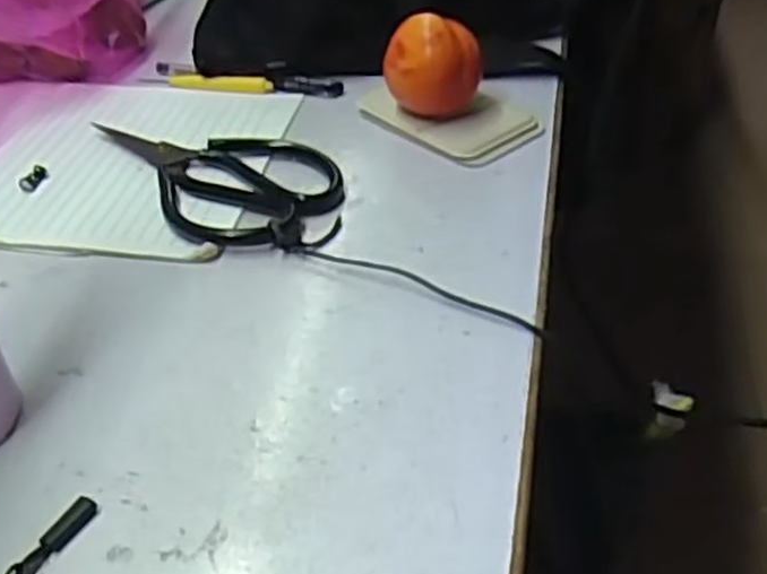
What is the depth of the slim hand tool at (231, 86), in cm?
58.0
